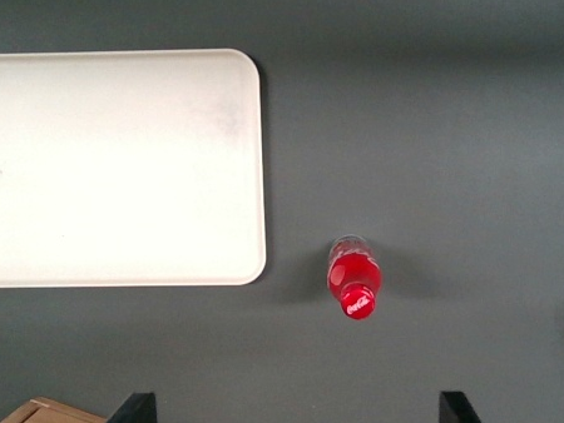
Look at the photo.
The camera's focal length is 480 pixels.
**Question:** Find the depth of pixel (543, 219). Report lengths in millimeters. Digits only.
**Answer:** 542

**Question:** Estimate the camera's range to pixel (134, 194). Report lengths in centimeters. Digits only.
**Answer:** 57.9

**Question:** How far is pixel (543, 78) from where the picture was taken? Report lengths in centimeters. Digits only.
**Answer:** 52.4

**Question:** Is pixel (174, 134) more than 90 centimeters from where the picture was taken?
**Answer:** nope

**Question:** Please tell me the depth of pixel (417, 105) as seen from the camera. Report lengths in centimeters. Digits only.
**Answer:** 54.0

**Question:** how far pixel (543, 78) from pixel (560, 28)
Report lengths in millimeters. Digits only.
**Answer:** 56

